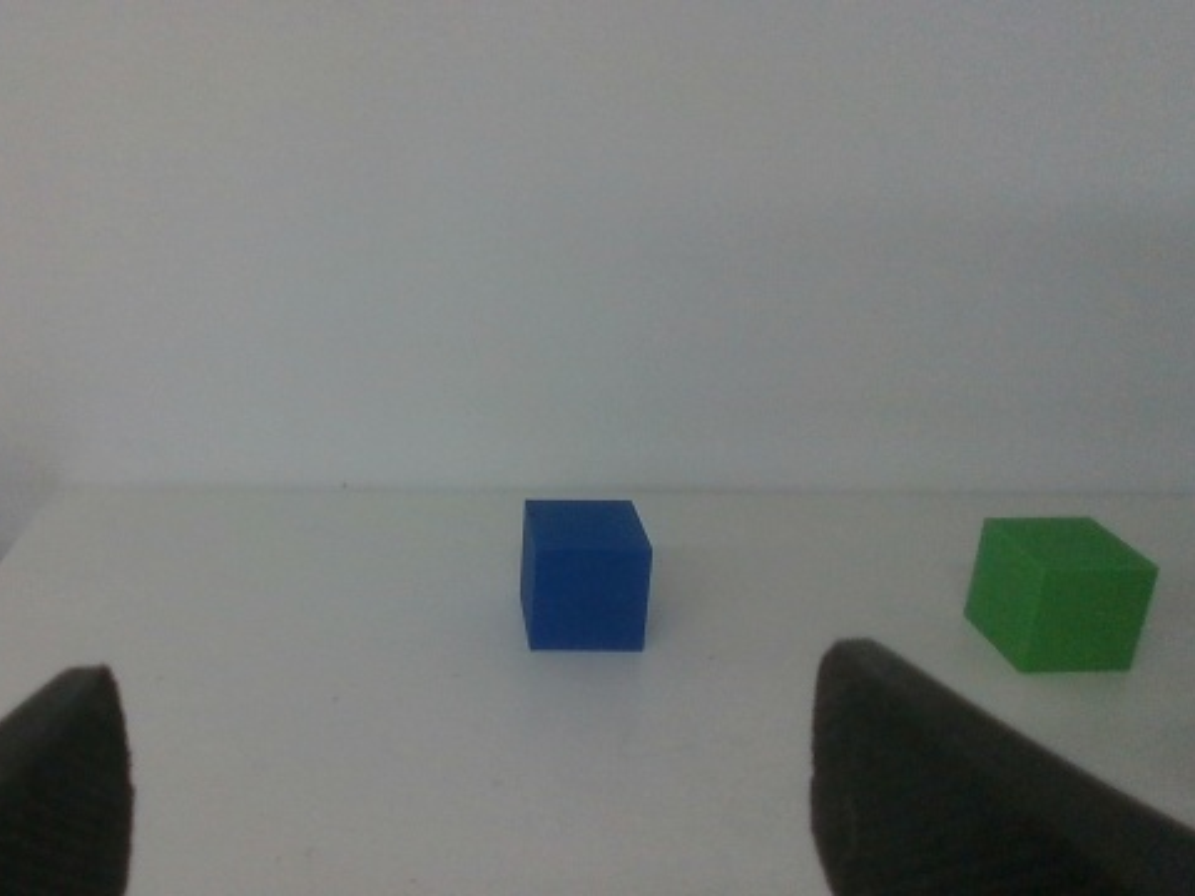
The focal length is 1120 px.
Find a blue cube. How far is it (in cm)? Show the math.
Location: (586, 573)
Edges: (586, 501), (586, 650)
Size in pixels = 650 - 501 = 149 px
True size ~ 7.0 cm
Distance from the camera = focal length * true size / size in pixels = 1120 * 7.0 / 149 = 52.6 cm
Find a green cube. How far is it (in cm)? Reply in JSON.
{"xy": [1061, 593], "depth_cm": 47.1}
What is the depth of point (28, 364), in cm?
63.5
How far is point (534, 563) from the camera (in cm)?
48.6
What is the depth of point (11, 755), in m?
0.10
